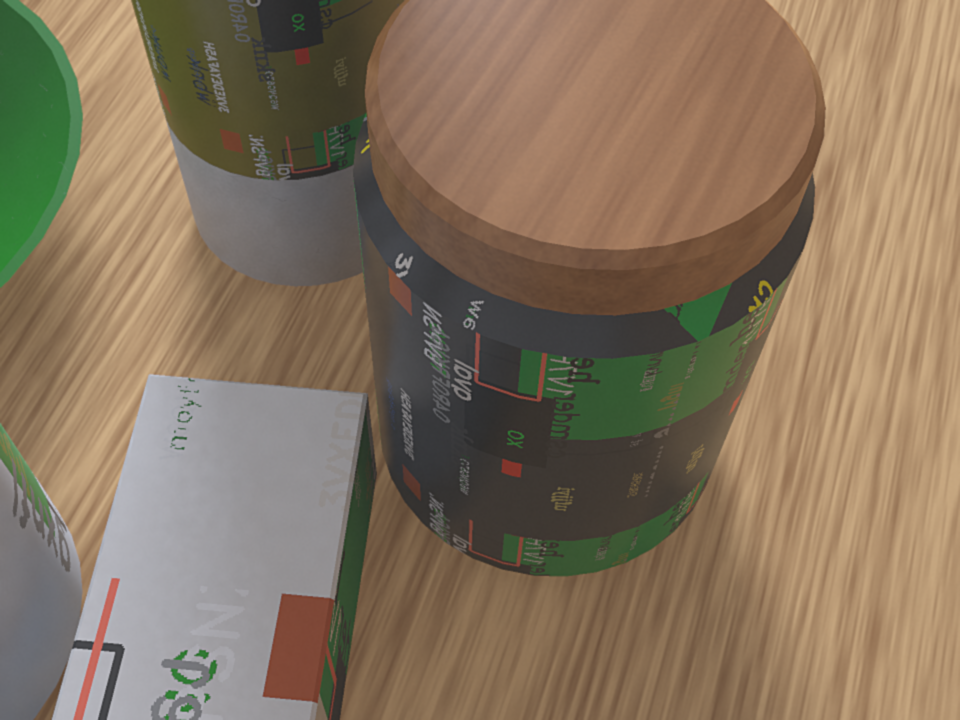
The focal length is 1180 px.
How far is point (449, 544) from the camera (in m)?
0.25
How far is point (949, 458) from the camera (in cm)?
27.3
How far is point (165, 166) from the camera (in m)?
0.32
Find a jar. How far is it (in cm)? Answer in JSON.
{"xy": [575, 258], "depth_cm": 16.3}
